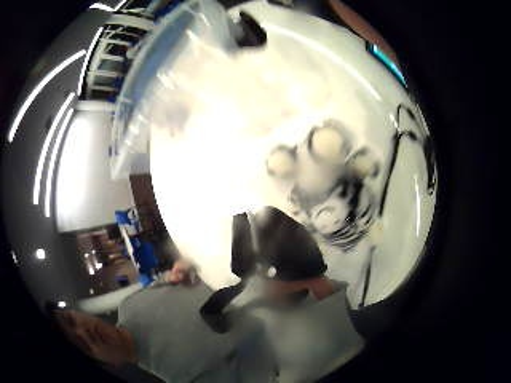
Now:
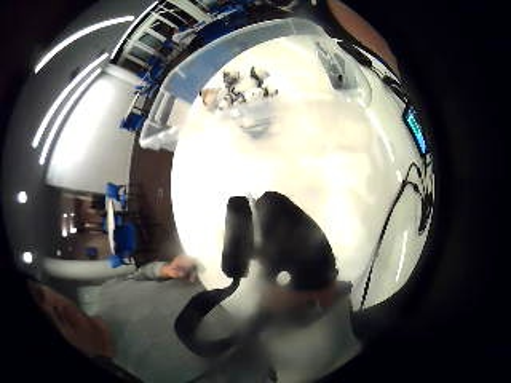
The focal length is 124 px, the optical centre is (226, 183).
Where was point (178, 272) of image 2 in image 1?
[178, 274]
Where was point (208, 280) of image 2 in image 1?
[206, 276]
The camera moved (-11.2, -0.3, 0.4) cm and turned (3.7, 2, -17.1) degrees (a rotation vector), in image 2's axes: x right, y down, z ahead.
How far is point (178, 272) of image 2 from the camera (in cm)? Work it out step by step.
In image 1: (178, 274)
Lens distortion: too large to triangulate
Depth by eye ≈ 30.0 cm
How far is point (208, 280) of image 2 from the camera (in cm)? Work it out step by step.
In image 1: (206, 276)
Lens distortion: too large to triangulate
Depth by eye ≈ 31.3 cm
